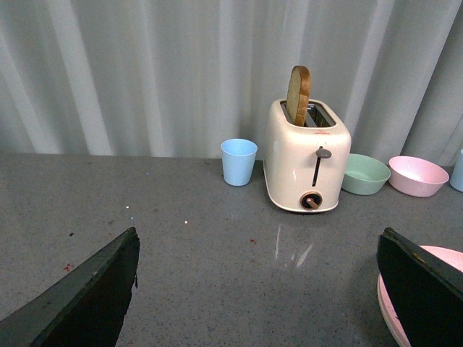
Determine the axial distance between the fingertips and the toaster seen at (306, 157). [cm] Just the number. 35.7
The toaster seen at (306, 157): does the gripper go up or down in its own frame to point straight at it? down
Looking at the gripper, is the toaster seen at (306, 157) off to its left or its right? right
